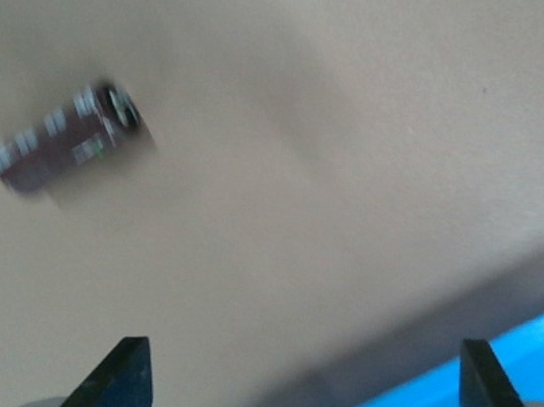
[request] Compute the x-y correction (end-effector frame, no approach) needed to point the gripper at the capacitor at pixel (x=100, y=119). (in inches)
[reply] Jog 3.8 in left and 3.1 in up.
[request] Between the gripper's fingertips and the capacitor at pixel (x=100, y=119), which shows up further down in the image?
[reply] The gripper's fingertips are further down in the image.
